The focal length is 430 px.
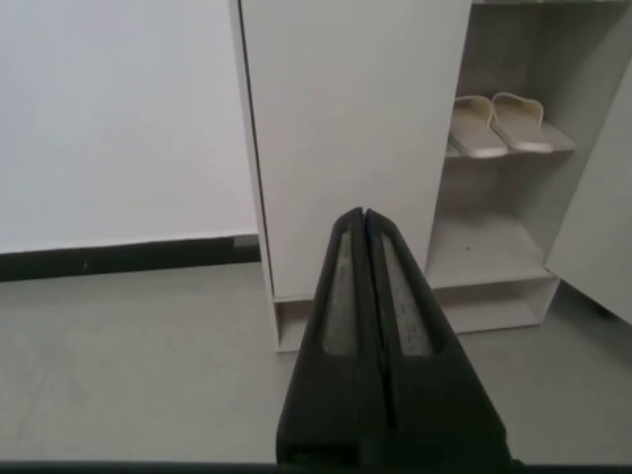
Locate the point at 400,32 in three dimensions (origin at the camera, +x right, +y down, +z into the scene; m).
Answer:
(0.089, -0.215, 0.452)

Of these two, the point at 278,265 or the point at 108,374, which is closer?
the point at 278,265

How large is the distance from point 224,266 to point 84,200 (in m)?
0.297

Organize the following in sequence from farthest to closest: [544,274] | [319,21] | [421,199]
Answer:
[544,274] → [421,199] → [319,21]

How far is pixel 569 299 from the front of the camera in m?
0.849

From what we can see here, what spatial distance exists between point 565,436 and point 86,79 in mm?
952

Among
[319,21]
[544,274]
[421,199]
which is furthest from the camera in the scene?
[544,274]

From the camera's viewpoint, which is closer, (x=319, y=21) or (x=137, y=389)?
(x=319, y=21)

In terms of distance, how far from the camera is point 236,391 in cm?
72.8

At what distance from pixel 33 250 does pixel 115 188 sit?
0.233m

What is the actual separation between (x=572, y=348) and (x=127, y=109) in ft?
2.952

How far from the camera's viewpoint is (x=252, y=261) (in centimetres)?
95.0

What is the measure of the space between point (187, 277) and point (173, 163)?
0.247 m

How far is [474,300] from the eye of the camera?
82.9 centimetres

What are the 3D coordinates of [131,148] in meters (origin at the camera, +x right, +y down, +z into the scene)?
(-0.333, -0.160, 0.786)

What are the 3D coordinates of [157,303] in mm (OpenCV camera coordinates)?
(-319, 134, 874)

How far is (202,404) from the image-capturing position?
2.332 feet

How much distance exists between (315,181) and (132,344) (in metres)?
0.506

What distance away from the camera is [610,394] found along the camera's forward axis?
70.9cm

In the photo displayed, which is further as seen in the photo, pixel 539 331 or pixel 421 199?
pixel 539 331

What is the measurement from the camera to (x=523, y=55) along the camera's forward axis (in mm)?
762

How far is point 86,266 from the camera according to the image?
91.5 cm

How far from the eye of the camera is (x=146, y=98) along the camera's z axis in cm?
73.8
